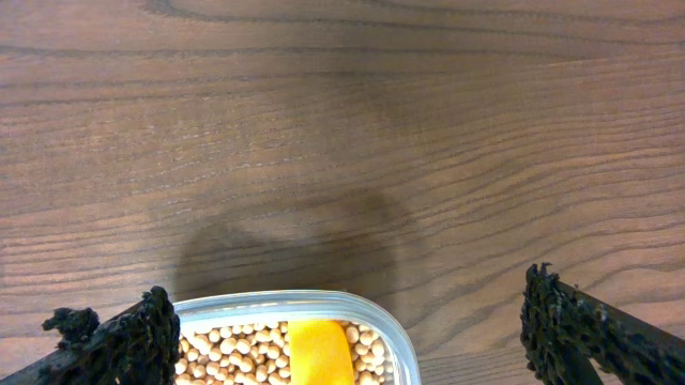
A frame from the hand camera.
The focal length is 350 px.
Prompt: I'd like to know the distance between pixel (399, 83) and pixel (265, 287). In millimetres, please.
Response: 161 millimeters

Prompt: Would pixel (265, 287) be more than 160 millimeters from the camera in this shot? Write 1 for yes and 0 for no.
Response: 1

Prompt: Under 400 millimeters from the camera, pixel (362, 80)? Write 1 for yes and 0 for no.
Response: 1

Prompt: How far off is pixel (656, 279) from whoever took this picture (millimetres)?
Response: 241 millimeters

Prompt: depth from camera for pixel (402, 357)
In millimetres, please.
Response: 162 millimeters

